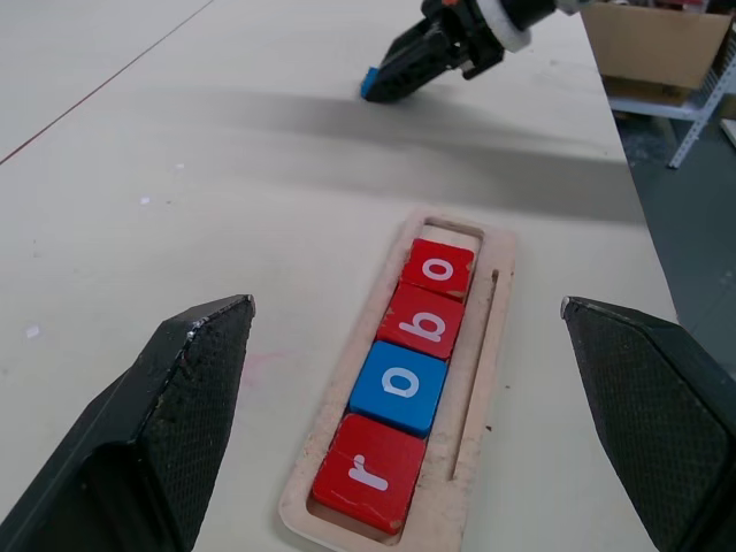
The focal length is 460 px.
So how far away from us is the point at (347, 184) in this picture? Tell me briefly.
In camera coordinates, the point at (347, 184) has a depth of 0.271 m.
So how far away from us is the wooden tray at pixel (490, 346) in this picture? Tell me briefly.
In camera coordinates, the wooden tray at pixel (490, 346) has a depth of 0.195 m.
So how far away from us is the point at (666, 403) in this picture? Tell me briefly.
In camera coordinates, the point at (666, 403) has a depth of 0.069 m.
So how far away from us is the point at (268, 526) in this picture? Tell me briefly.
In camera coordinates, the point at (268, 526) has a depth of 0.146 m.
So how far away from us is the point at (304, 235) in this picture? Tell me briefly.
In camera coordinates, the point at (304, 235) has a depth of 0.241 m.
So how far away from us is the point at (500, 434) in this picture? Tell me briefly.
In camera coordinates, the point at (500, 434) has a depth of 0.172 m.
